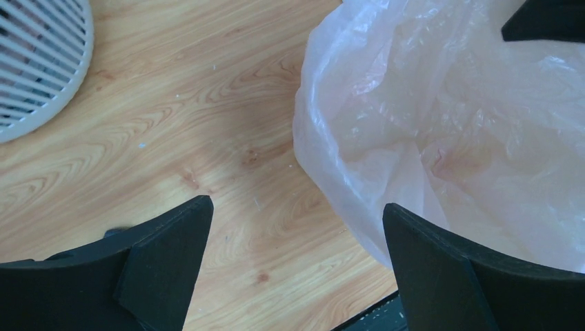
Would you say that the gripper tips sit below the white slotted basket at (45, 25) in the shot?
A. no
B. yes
B

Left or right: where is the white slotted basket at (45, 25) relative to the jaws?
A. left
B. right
A

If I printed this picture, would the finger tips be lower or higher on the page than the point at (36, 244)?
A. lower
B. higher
B

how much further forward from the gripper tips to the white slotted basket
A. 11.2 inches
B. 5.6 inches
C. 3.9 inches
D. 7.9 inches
D

